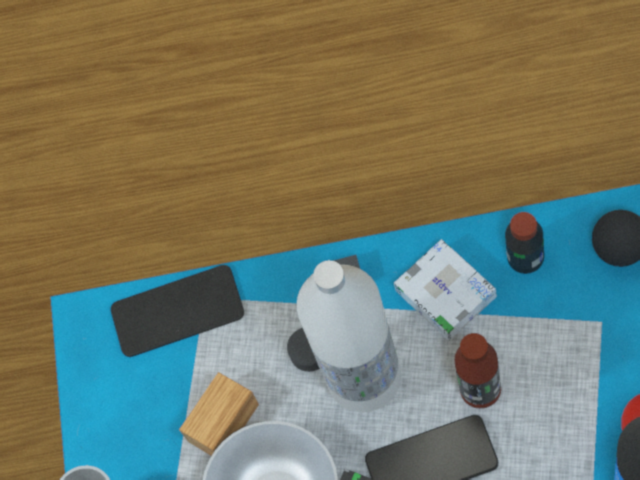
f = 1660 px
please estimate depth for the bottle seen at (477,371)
The camera is 1.81 meters from the bottle seen at (477,371).
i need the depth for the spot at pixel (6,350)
2.89 meters.
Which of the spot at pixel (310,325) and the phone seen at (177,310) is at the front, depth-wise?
That's the spot at pixel (310,325).
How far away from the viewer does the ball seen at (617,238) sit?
Looks like 1.90 meters.
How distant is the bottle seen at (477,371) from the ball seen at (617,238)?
Estimated: 0.24 meters.
